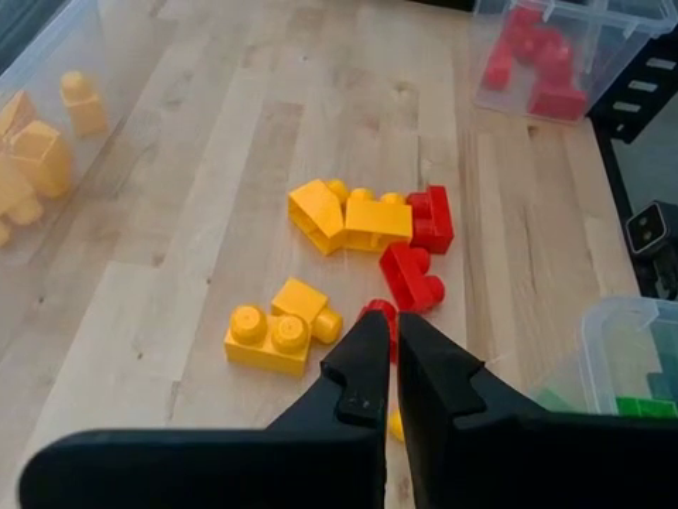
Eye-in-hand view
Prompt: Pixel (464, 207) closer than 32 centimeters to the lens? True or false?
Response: False.

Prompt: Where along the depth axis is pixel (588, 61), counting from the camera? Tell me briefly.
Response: Estimated at 51.9 centimeters.

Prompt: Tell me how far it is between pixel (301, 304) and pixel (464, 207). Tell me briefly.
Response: That's roughly 22.4 centimeters.

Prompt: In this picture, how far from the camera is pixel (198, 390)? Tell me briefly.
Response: 35.7 centimeters from the camera.

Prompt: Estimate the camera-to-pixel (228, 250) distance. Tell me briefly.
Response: 43.1 centimeters or so.

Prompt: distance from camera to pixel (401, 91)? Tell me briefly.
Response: Pixel (401, 91) sits about 59.3 centimeters away.

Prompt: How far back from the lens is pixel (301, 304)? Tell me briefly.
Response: The depth is 37.7 centimeters.

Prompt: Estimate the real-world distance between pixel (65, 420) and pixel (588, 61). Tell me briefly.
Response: My estimate is 62.2 centimeters.

